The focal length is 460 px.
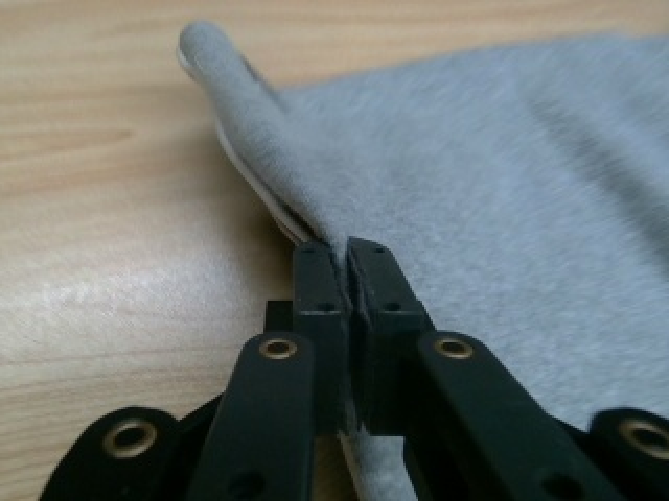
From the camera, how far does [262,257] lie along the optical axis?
0.461ft

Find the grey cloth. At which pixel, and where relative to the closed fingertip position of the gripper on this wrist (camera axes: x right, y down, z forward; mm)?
[527,188], offset (71, -30, 59)

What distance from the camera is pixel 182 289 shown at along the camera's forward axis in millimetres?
131

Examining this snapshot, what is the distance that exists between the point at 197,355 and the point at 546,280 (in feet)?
0.37

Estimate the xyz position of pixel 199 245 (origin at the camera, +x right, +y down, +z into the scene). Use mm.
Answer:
(-42, -2, 137)

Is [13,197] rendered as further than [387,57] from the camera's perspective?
No

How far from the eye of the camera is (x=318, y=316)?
0.08 meters

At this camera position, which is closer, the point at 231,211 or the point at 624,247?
the point at 231,211

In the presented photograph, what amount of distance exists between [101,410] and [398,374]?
81mm

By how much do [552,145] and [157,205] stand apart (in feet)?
0.49

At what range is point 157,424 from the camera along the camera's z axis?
5.9 centimetres

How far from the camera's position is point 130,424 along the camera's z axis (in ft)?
0.19

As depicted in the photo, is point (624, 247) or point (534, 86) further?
point (534, 86)

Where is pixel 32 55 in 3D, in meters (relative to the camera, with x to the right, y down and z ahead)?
(-0.107, -0.069, 0.150)

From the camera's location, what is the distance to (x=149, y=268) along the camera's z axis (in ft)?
0.43

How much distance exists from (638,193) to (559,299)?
0.206 ft

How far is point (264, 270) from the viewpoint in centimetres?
13.9

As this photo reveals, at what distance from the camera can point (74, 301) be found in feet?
0.40
